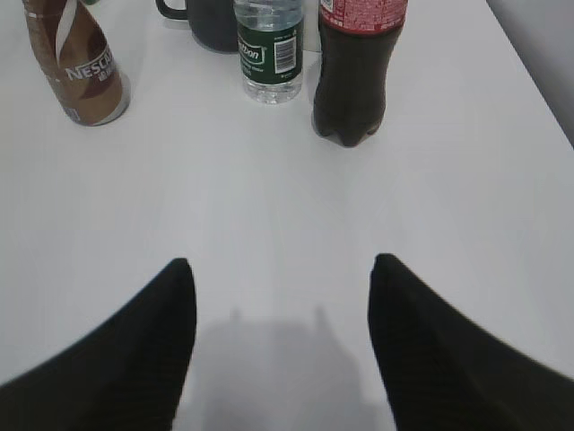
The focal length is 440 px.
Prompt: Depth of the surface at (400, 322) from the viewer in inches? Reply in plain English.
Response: Its depth is about 3.8 inches.

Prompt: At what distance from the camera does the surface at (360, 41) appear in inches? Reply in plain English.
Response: Estimated at 11.3 inches.

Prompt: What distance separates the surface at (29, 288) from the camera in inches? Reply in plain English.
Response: 12.0 inches from the camera.

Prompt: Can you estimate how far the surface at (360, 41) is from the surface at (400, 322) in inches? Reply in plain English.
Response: Estimated: 9.1 inches.

